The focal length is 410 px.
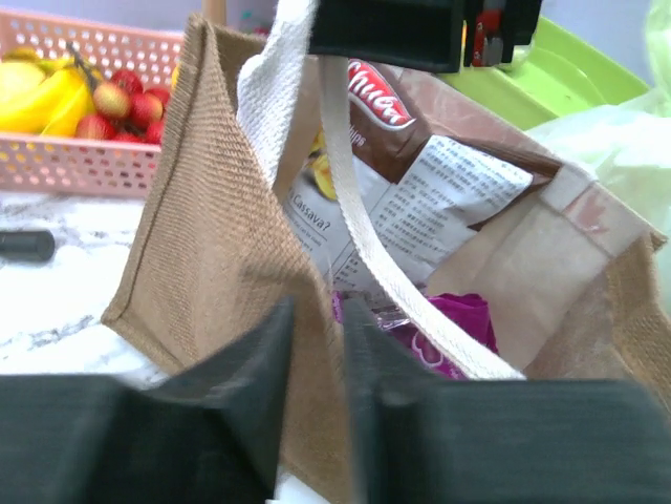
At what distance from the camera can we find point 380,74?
0.28 meters

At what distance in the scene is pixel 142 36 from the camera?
498mm

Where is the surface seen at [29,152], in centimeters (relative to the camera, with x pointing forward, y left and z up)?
(38.5, 29.3, 9.9)

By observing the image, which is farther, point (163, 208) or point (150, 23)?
point (150, 23)

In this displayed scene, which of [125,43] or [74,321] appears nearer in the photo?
[74,321]

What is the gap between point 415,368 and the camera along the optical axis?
0.278 feet

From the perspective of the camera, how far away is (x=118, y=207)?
1.465 feet

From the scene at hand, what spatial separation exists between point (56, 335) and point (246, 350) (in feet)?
1.15

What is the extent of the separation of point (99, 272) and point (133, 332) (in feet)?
0.34

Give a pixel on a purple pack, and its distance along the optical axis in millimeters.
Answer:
[471, 316], 316 millimeters

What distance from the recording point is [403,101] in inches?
10.99

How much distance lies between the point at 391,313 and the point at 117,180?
0.32 m

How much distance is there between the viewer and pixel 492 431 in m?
0.03

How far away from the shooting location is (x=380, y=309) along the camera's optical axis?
0.31 meters

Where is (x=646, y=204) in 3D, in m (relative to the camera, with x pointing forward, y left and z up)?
(0.346, -0.263, 0.045)

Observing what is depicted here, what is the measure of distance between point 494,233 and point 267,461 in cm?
28.6

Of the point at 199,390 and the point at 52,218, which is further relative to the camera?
the point at 52,218

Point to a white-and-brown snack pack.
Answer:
(419, 179)

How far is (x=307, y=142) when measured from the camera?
275 mm
